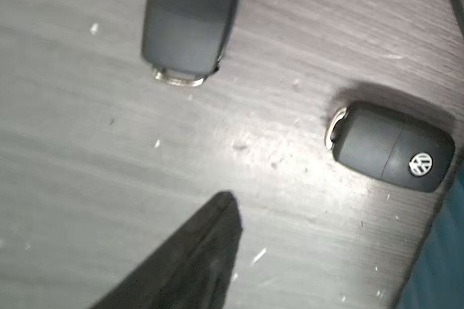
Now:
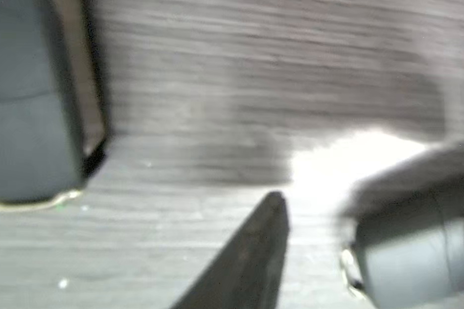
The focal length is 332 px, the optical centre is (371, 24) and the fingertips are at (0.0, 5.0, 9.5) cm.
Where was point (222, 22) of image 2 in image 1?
[301, 9]
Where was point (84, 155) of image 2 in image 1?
[216, 61]
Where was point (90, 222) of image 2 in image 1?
[189, 107]
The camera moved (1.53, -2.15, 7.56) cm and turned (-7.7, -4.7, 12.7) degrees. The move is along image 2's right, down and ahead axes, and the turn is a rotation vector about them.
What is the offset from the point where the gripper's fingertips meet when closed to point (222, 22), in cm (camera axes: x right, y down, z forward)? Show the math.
Same point in image 1: (301, 9)
Lens distortion: small
With the camera's turn undone = (301, 9) rotated by (7.7, 4.7, -12.7) degrees = (322, -23)
Disparity in x = 322 - 222 = 100 px
Pixels from centre = 322 - 371 = -49 px
Depth = (focal length · move right - pixels from centre · move ahead) / disparity = (332 · 1.53 - (-49) · 7.56) / 100 = (507.96 - (-370.44)) / 100 = 878.4 / 100 = 8.8 cm
Right of the camera = (x - centre x) · depth / focal length = (222 - 371) · 8.8 / 332 = -3.9 cm
Down from the camera = (y - centre y) · depth / focal length = (22 - 24) · 8.8 / 332 = -0.1 cm
Offset = (right, down, depth) - fingertips = (-3.9, -0.1, 8.8) - (0.0, 5.0, 9.5) = (-3.9, -5.1, -0.7) cm
Between the fingers? no
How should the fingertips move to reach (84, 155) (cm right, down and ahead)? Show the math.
Same point in image 1: (216, 61)
Lens distortion: small
With the camera's turn undone = (216, 61) rotated by (7.7, 4.7, -12.7) degrees = (256, 45)
Disparity in x = 256 - 84 = 172 px
Pixels from centre = 256 - 371 = -115 px
Depth = (focal length · move right - pixels from centre · move ahead) / disparity = (332 · 1.53 - (-115) · 7.56) / 172 = (507.96 - (-869.4)) / 172 = 1377.36 / 172 = 8.0 cm
Right of the camera ≈ -7.0 cm
Down from the camera ≈ 3.0 cm
Offset = (right, down, depth) - fingertips = (-7.0, 3.0, 8.0) - (0.0, 5.0, 9.5) = (-7.0, -2.0, -1.5) cm
Between the fingers? no
